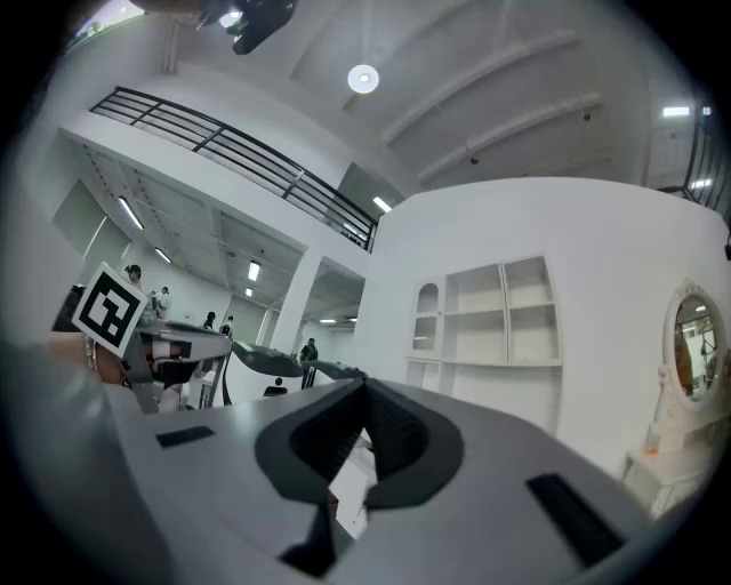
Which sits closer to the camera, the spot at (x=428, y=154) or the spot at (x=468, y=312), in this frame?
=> the spot at (x=468, y=312)
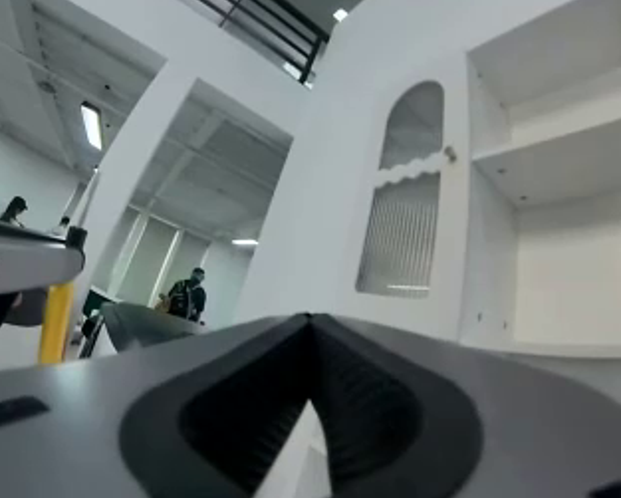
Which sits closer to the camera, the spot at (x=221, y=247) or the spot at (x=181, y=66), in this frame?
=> the spot at (x=181, y=66)
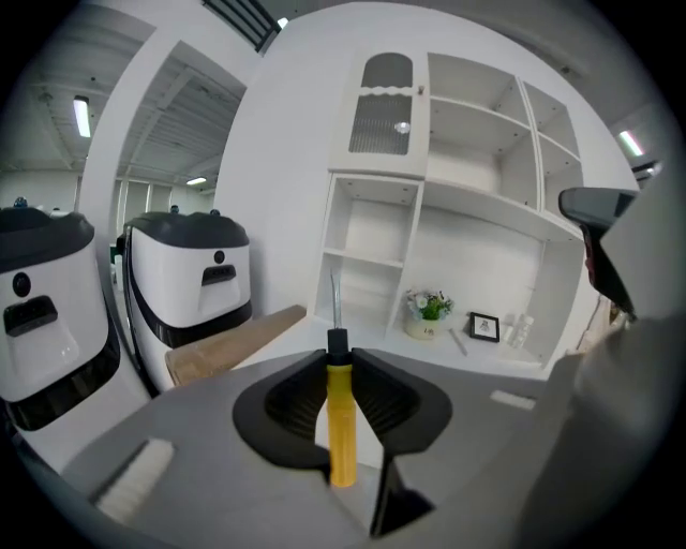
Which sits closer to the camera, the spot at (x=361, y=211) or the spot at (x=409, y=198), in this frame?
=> the spot at (x=409, y=198)
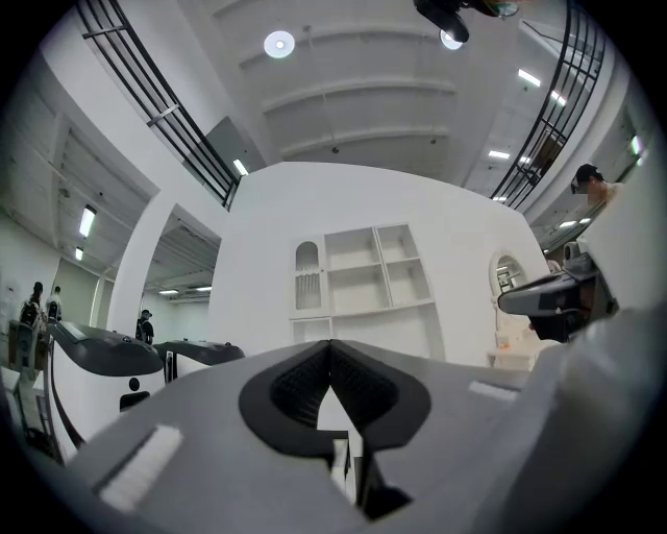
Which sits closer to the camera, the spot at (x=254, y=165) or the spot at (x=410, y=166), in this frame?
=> the spot at (x=254, y=165)
